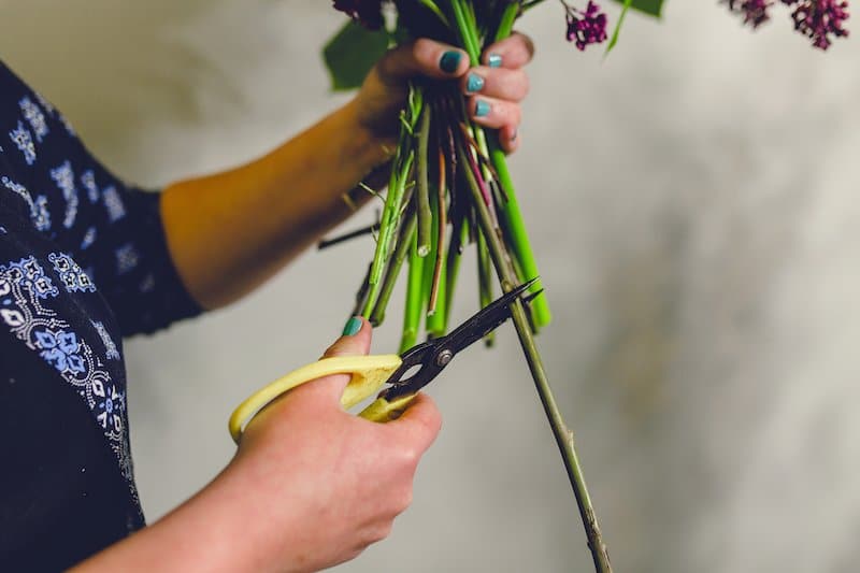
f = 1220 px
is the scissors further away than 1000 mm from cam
No
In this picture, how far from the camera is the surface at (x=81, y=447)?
633 mm
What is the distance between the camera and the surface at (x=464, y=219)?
715 mm
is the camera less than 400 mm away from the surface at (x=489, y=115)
No
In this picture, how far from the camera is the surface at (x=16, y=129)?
745 mm
